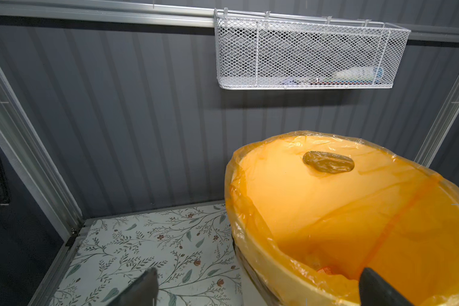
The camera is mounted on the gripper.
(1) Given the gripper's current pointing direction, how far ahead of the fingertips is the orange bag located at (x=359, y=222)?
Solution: 224 mm more.
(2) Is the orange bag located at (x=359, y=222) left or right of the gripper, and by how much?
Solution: 189 mm right to line up with the orange bag located at (x=359, y=222).
